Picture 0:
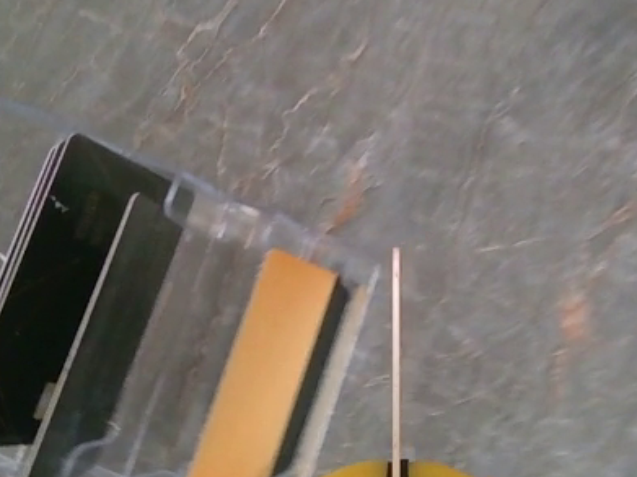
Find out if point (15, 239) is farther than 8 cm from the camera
yes
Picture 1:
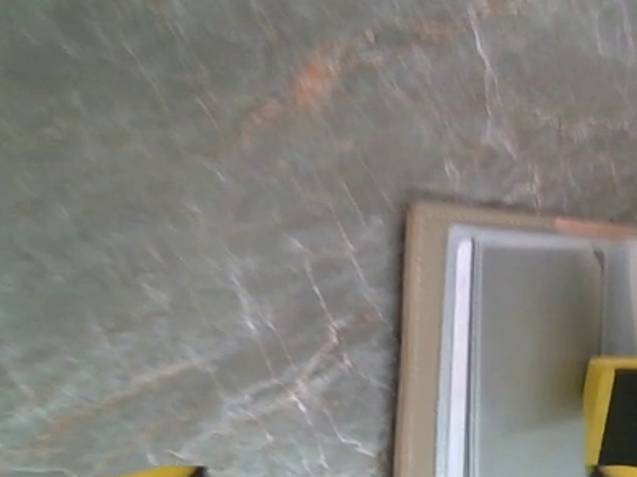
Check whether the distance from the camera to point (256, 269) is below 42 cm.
yes
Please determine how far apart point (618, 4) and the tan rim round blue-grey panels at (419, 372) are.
My estimate is 15.9 cm.
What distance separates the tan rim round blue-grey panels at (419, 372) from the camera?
Estimated at 19.1 cm.
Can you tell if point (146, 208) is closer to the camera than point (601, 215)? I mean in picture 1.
yes
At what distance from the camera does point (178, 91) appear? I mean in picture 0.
28.8 cm or so.
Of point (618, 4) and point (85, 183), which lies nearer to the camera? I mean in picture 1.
The closer one is point (85, 183).
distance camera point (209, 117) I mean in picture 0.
Somewhere near 28.3 cm.
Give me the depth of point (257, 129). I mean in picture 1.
18.4 cm or so.
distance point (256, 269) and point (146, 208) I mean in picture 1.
About 3.3 cm apart.
